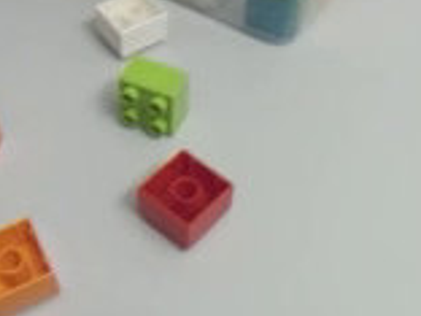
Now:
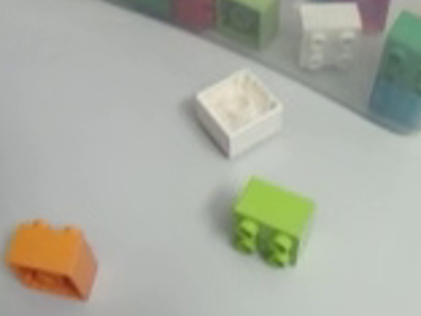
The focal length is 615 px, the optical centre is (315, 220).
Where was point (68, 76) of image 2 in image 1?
out of view
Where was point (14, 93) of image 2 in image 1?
out of view
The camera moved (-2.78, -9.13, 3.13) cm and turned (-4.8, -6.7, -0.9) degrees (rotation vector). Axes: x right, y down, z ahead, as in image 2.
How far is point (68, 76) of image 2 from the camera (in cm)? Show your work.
In image 1: out of view, so can't triangulate
Depth by eye ~ 32.5 cm
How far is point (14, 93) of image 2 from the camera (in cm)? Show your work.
In image 1: out of view, so can't triangulate
Depth by eye ~ 31.6 cm
